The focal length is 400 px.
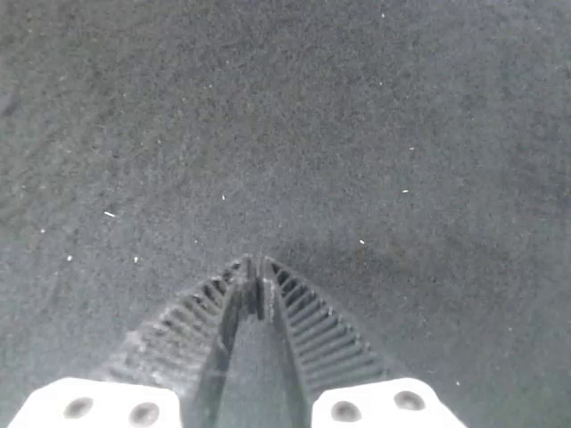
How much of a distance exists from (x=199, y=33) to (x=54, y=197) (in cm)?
7.9

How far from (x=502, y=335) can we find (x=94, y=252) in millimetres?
145

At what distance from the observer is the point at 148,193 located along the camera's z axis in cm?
14.5

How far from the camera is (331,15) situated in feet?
0.481

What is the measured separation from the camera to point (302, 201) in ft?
0.468

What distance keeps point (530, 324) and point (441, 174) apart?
0.060 m

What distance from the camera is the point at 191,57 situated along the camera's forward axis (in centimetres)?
14.7

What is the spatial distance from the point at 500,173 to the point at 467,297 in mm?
44

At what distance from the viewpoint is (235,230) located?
0.143 m

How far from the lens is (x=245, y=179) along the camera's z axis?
14.4cm

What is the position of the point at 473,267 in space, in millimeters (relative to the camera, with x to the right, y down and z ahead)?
(66, 21, 140)

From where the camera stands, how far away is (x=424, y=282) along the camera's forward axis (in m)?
0.140

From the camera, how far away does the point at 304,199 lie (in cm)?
14.3

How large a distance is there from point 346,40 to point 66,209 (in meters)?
0.117

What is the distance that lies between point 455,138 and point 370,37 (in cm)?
4.7

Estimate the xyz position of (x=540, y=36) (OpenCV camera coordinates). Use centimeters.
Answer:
(9.2, -6.1, 14.3)

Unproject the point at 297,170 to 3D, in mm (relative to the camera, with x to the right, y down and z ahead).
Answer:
(6, -13, 143)

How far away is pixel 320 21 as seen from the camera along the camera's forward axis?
14.6cm
